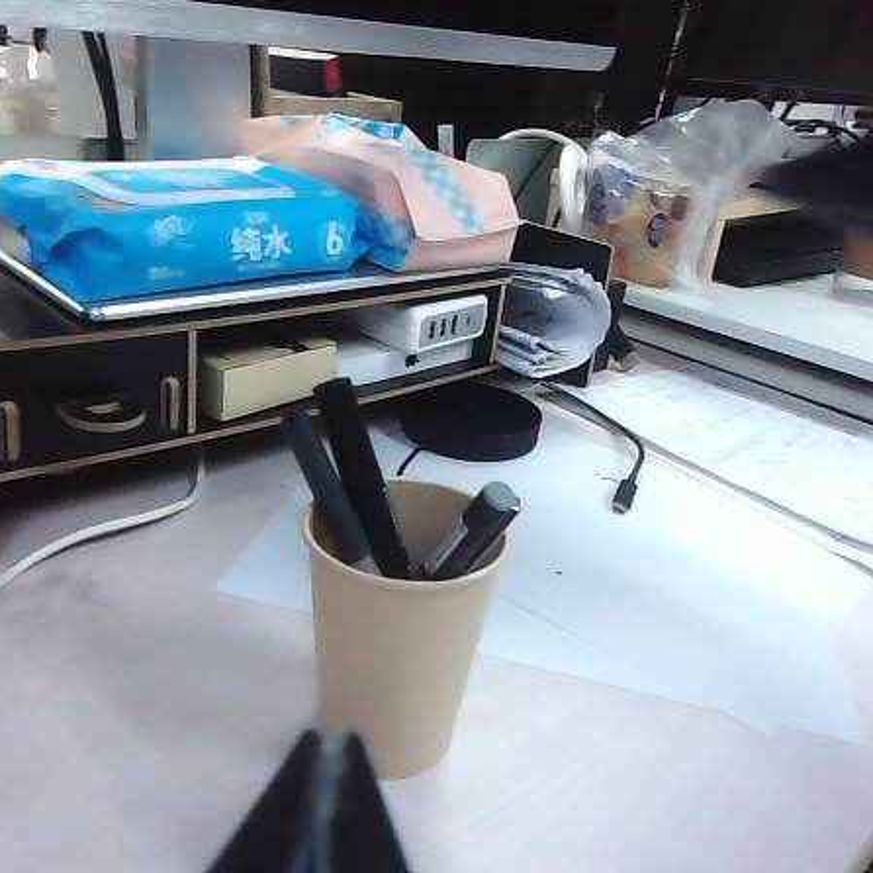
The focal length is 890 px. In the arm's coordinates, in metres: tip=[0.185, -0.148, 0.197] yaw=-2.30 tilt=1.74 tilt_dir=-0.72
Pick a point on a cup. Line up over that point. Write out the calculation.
Cup: pixel (394, 639)
Where the gripper would land: below the image
Offset right in the image ≈ 0.008 m
Offset up in the image ≈ 0.174 m
Image right, in the arm's axes = (cos(yaw), sin(yaw)) = (cos(-2.30), sin(-2.30)) = (-0.666, -0.746)
Image up, in the arm's axes = (-sin(yaw), cos(yaw)) = (0.746, -0.666)
Move = offset right × image right + offset up × image up = 0.008 × (-0.666, -0.746) + 0.174 × (0.746, -0.666) = (0.124, -0.122) m
Target = tip + move = (0.185, -0.148) + (0.124, -0.122) = (0.309, -0.270) m
Length of the move = √(0.124² + (-0.122)²) = 0.174 m
Lined up before the move (within 0.02 m)? 0.174 ≥ 0.02, so no
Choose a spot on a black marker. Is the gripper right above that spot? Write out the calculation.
Black marker: pixel (337, 398)
Where the gripper would land: below the image
Offset right in the image ≈ -0.019 m
Offset up in the image ≈ 0.226 m
Image right, in the arm's axes = (cos(yaw), sin(yaw)) = (cos(-2.30), sin(-2.30)) = (-0.666, -0.746)
Image up, in the arm's axes = (-sin(yaw), cos(yaw)) = (0.746, -0.666)
Move = offset right × image right + offset up × image up = -0.019 × (-0.666, -0.746) + 0.226 × (0.746, -0.666) = (0.181, -0.136) m
Target = tip + move = (0.185, -0.148) + (0.181, -0.136) = (0.366, -0.284) m
Length of the move = √(0.181² + (-0.136)²) = 0.226 m
Lined up (within 0.02 m)? 0.226 ≥ 0.02, so no
